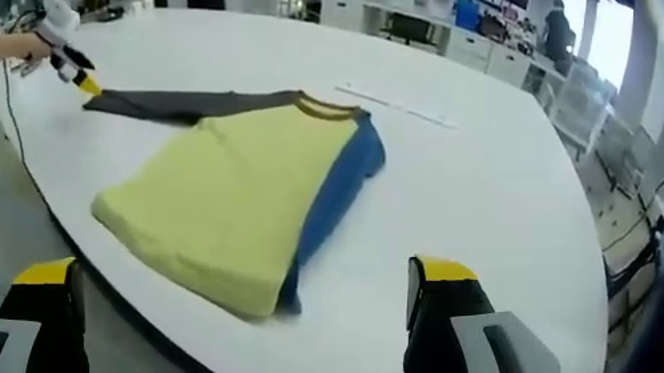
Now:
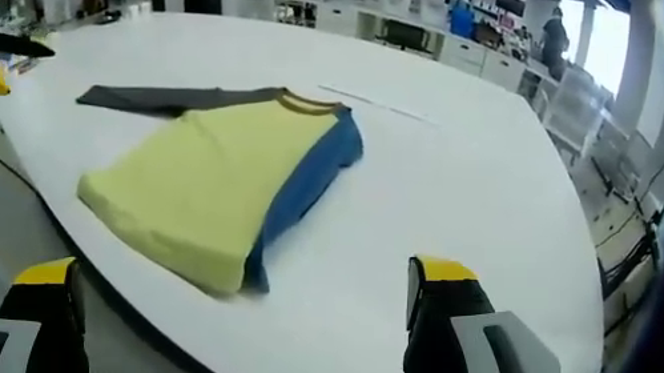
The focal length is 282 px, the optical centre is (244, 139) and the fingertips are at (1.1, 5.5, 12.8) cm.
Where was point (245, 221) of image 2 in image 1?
[275, 240]
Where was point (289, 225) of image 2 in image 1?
[320, 243]
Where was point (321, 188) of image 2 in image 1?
[348, 200]
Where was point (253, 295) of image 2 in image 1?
[285, 317]
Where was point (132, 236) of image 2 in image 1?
[155, 259]
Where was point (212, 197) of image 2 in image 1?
[237, 214]
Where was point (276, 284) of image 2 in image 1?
[308, 305]
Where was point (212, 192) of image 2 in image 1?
[237, 208]
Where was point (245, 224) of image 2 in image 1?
[275, 243]
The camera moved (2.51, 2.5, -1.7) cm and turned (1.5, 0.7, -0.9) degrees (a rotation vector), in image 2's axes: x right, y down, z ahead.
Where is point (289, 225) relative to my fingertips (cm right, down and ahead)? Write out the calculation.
Same point in image 1: (320, 243)
Lens distortion: too large to triangulate
Depth ~ 29.0 cm
Right of the camera ~ 4.8 cm
Down from the camera ~ 9.3 cm
From the fingertips = (right, down, depth) - fingertips = (4.8, 9.3, 29.0) - (1.1, 5.5, 12.8) = (3.7, 3.8, 16.2) cm
Is that point where the fingertips would close? no
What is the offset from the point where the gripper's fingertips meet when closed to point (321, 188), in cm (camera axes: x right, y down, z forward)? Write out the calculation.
Same point in image 1: (348, 200)
Lens distortion: too large to triangulate
Depth ~ 33.8 cm
Right of the camera ~ 9.5 cm
Down from the camera ~ 6.1 cm
From the fingertips = (right, down, depth) - fingertips = (9.5, 6.1, 33.8) - (1.1, 5.5, 12.8) = (8.4, 0.6, 21.0) cm
Is that point where the fingertips would close? no
